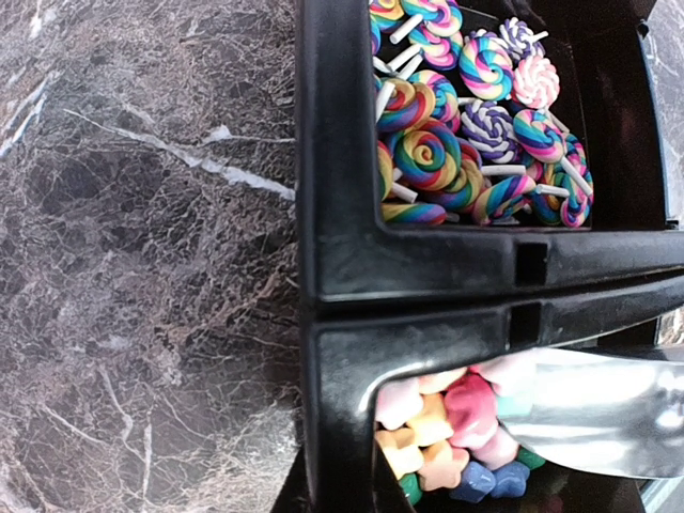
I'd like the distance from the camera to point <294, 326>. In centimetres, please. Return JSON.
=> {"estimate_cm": 15.0}
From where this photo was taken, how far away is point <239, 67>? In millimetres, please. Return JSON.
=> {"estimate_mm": 141}
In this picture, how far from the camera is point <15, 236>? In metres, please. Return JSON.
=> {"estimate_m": 0.124}
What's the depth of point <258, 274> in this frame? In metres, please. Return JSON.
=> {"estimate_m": 0.147}
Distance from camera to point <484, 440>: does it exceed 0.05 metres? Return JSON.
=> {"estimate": true}
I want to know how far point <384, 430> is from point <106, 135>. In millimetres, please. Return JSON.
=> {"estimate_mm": 164}
